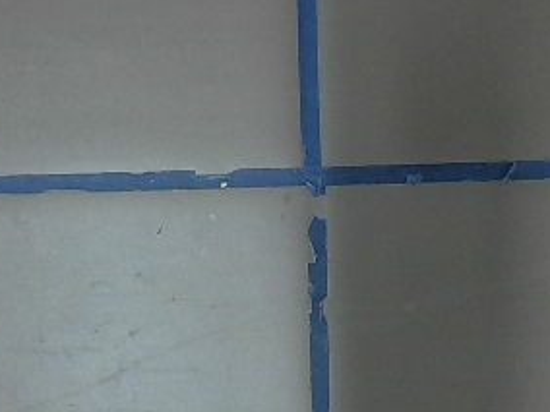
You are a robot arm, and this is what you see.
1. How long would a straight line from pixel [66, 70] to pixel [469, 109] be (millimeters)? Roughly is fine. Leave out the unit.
213
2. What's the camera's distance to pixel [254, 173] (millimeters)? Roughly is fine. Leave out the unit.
482
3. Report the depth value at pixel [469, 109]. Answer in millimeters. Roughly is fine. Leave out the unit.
475
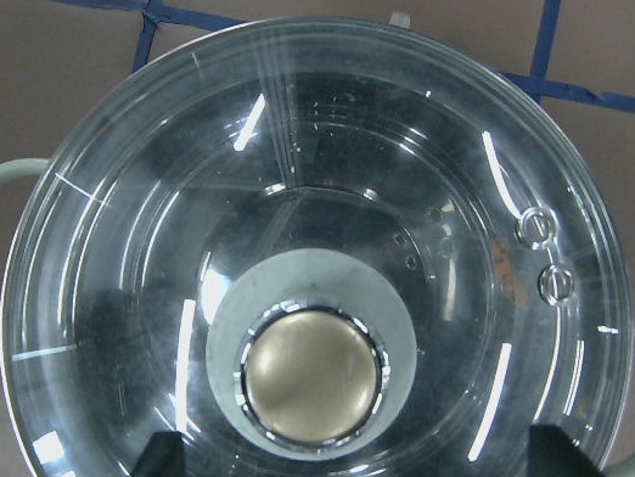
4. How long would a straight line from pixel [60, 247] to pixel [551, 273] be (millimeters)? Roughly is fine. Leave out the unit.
190
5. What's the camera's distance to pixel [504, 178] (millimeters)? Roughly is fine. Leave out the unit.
220
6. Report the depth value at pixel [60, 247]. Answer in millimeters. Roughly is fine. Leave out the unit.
216
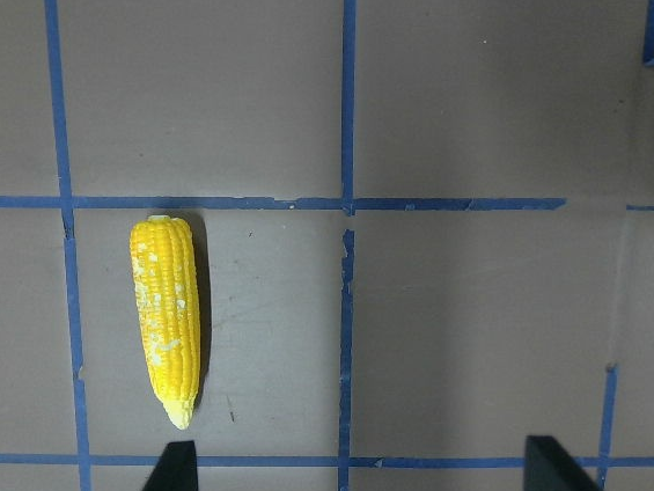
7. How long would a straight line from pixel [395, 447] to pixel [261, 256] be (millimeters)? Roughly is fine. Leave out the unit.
219
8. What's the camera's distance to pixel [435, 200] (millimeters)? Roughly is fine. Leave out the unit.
464
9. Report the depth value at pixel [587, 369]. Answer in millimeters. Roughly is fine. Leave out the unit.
489
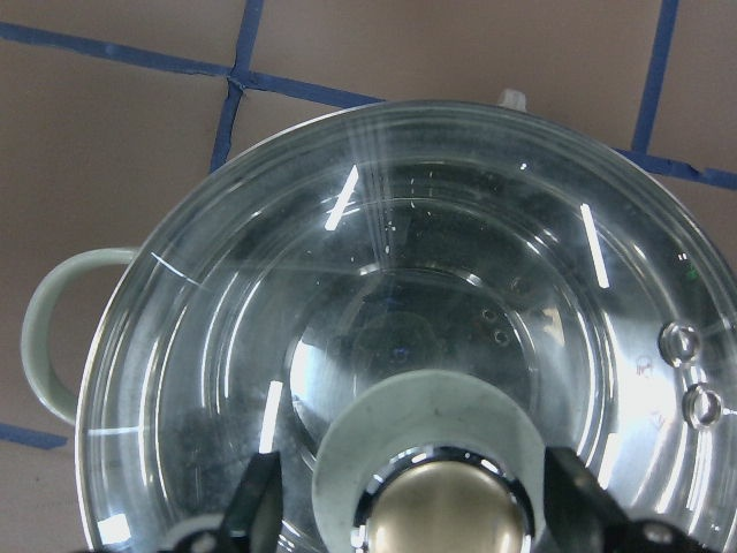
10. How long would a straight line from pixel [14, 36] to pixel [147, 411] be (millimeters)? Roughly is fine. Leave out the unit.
267
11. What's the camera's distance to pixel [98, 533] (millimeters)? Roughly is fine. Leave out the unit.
180
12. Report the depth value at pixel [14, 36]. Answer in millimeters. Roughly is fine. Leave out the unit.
320
